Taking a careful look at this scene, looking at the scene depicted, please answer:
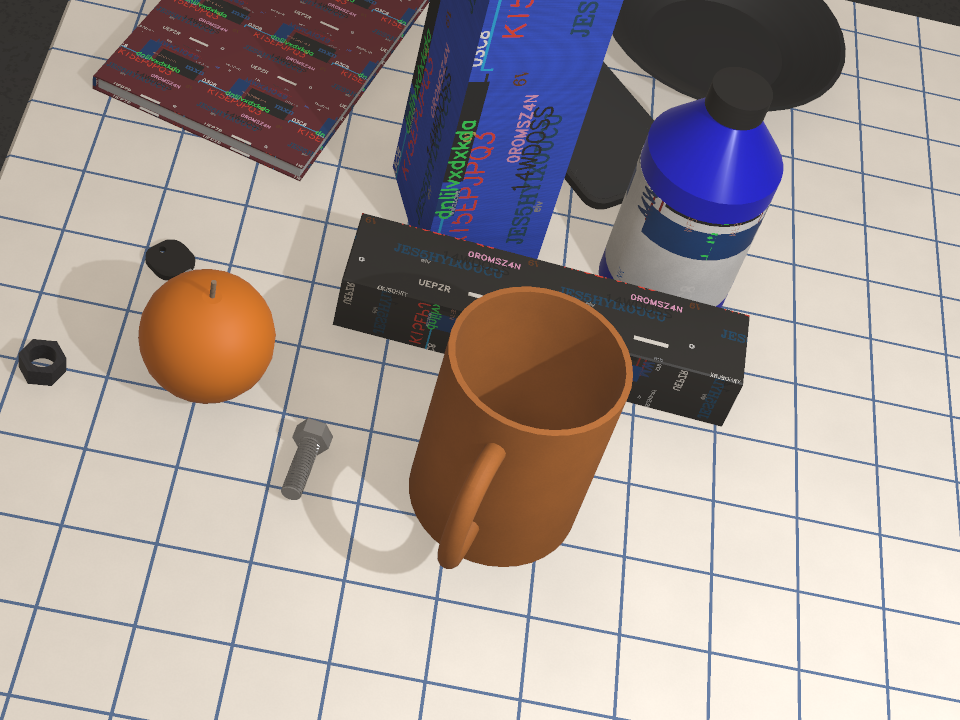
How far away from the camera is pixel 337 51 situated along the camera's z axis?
3.283 ft

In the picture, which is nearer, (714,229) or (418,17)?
(714,229)

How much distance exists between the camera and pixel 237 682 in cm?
75.8

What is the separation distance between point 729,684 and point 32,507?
32.4cm

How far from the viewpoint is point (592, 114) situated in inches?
39.87

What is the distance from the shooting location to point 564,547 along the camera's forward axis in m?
0.834

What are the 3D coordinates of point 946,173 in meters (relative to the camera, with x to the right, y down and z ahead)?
(0.278, -0.111, 1.054)

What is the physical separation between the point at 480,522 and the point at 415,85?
0.246m

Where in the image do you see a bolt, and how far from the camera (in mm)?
(305, 455), 823 mm

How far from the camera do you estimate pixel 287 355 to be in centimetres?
87.3

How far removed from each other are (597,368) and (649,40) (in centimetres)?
33.6

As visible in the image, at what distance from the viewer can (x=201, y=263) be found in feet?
2.947

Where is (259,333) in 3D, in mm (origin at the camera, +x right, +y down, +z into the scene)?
(-102, -12, 816)

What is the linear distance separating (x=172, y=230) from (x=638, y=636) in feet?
1.035

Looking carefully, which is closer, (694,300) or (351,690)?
(351,690)

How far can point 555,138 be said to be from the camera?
0.871 meters

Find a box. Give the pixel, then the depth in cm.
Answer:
[452,272], 87.8 cm

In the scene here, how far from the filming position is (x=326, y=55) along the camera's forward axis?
99.7 cm

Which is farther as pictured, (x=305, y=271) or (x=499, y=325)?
(x=305, y=271)
